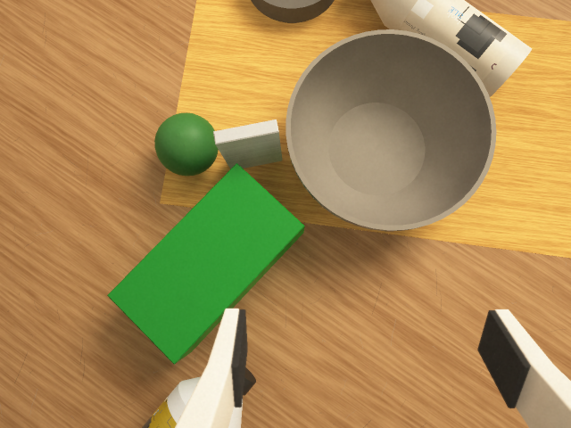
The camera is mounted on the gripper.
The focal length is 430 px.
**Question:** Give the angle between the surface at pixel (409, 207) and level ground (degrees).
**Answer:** 47 degrees

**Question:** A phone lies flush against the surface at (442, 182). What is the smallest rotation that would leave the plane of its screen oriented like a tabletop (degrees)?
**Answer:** 48 degrees

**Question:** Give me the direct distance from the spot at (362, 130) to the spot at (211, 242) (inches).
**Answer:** 7 inches

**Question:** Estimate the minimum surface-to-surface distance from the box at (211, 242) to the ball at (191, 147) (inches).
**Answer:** 1 inch

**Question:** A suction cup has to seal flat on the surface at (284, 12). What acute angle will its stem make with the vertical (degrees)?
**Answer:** 90 degrees

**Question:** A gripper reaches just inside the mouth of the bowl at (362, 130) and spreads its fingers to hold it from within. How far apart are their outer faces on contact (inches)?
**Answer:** 6 inches

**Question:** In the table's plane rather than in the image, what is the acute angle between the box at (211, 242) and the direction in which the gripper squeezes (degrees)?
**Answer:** 47 degrees

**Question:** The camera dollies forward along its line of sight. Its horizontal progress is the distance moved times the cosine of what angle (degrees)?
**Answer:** 82 degrees

